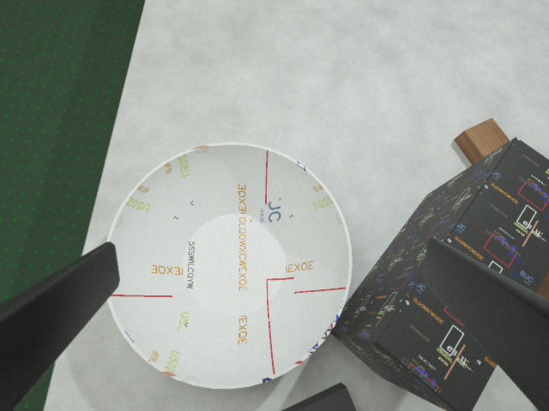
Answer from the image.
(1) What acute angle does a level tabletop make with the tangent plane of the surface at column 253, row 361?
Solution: 58 deg
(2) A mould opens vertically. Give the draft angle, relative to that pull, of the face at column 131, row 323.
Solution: 24 deg
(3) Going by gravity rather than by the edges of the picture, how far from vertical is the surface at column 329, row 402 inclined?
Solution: 90 deg
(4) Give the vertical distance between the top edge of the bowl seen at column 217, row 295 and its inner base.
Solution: 0.068 metres
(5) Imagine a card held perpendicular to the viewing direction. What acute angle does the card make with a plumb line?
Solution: 72 deg
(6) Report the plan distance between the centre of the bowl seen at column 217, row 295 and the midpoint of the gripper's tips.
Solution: 0.040 metres
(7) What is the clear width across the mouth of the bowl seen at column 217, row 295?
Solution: 0.204 metres
